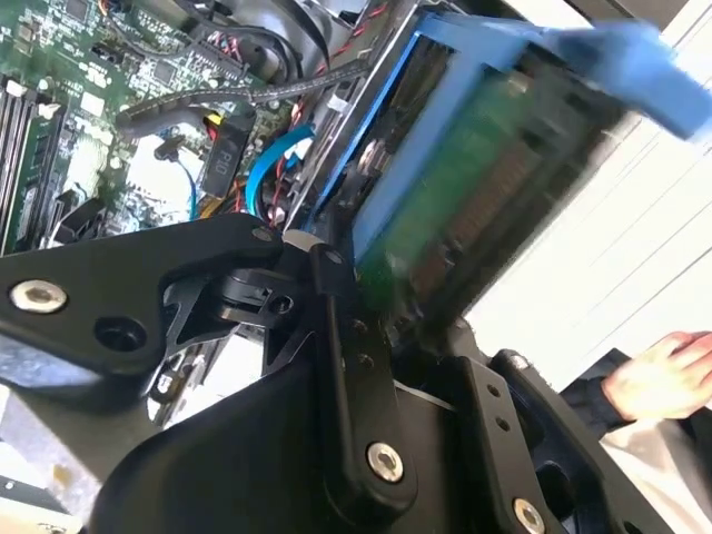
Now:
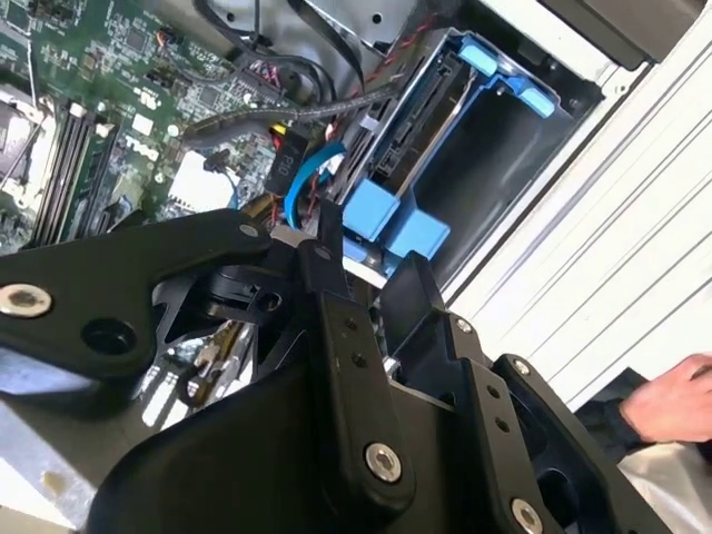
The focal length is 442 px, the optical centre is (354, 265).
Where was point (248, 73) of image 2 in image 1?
[206, 47]
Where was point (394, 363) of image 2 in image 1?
hidden
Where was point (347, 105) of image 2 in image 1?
[308, 85]
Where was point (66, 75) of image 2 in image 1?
[1, 48]
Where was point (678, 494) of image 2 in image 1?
[656, 465]
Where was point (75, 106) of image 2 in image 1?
[11, 84]
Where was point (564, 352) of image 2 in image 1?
[548, 336]
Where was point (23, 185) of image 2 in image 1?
out of view
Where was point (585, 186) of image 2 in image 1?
hidden
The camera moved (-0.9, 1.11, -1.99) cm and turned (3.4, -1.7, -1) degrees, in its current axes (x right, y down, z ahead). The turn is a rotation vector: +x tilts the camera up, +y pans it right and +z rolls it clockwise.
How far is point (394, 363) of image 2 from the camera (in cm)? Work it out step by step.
Same point in image 1: hidden, so can't triangulate
Depth ≈ 12.8 cm
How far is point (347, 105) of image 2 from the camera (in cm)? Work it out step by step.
Same point in image 1: (308, 85)
Lens distortion: small
Corrected for the turn = (308, 85) rotated by (-3.4, 1.7, 1) degrees = (325, 115)
Shift in x = 325 − 347 = -22 px
Pixels from centre = 325 − 354 = -29 px
Depth = (focal length × move right − pixels from centre × move ahead) ÷ shift = (442 × (-0.9) − (-29) × (-1.99)) ÷ (-22) = (-397.8 − 57.71) ÷ (-22) = -455.51 ÷ (-22) = 20.7 cm
